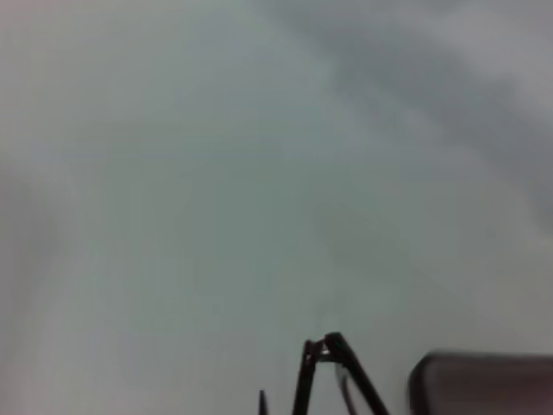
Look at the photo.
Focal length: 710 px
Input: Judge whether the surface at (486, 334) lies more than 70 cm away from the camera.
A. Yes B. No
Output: B.
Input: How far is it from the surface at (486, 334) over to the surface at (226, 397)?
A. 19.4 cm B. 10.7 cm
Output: B.
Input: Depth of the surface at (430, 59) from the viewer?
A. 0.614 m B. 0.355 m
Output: B.
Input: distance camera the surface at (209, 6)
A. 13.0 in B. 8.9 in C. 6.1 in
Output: A.
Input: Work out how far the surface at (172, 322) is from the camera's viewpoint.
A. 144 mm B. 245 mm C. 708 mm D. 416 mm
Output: B.
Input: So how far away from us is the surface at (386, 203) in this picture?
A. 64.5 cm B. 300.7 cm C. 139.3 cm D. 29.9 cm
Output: D.
